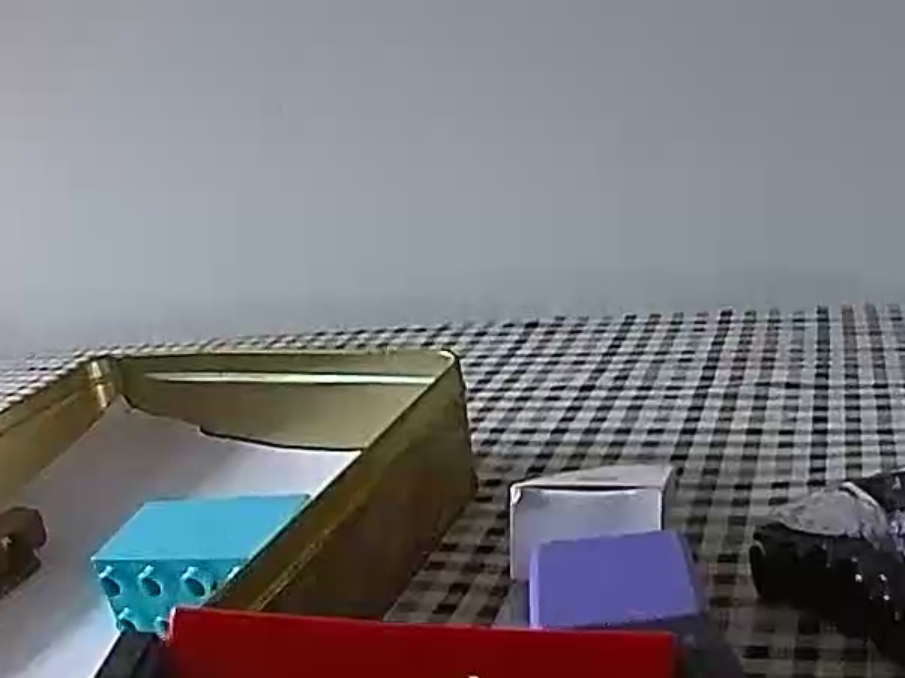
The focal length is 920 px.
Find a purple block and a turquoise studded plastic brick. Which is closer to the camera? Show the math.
Purple block: at (626, 576), depth ≈ 20.4 cm
Turquoise studded plastic brick: at (176, 549), depth ≈ 26.9 cm
Compare the depths: 20.4 < 26.9
Closer to the camera: purple block
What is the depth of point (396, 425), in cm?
29.2
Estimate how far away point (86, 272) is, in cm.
66.1
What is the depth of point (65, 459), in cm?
40.2
